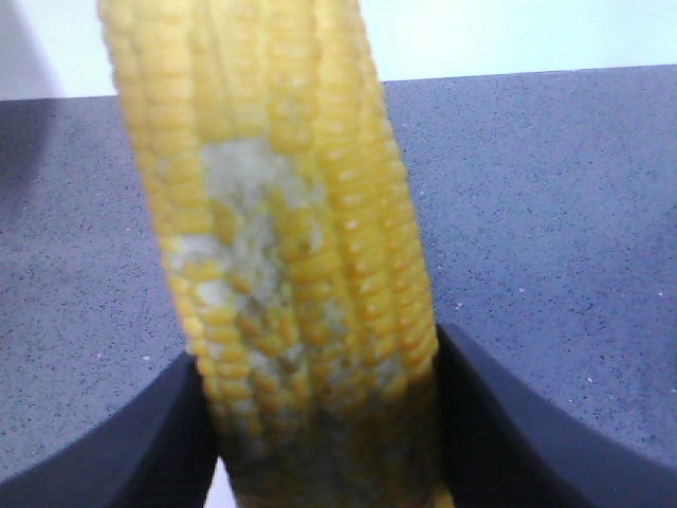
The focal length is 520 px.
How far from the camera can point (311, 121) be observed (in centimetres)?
8.9

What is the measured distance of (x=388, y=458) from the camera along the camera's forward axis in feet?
0.34

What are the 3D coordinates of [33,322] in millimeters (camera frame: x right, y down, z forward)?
(-252, 74, 448)

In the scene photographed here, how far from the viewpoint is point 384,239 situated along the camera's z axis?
0.10m

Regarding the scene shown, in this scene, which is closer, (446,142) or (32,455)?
(32,455)

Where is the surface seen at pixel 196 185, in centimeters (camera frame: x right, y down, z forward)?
(-2.3, -0.8, 9.0)

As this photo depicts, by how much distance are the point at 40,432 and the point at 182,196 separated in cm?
39.8

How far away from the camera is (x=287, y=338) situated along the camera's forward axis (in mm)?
97

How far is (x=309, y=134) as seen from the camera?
3.50 inches

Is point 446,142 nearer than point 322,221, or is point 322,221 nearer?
point 322,221

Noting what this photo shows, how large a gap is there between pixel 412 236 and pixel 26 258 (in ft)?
1.57

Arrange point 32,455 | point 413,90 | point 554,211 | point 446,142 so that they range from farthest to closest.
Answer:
point 413,90, point 446,142, point 554,211, point 32,455

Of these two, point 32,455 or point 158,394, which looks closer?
point 158,394

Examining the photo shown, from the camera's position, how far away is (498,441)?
85mm

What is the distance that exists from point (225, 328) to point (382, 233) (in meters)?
0.03

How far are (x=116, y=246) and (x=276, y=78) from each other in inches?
17.38

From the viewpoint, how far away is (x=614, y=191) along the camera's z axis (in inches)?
19.34

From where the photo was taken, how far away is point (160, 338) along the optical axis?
1.430 feet

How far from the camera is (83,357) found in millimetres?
431

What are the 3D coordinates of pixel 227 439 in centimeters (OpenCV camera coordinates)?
(-2.0, 4.1, 10.5)

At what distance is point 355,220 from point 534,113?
1.676 feet

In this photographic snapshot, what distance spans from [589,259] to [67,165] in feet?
1.67

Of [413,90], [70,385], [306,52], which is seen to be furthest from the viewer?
[413,90]
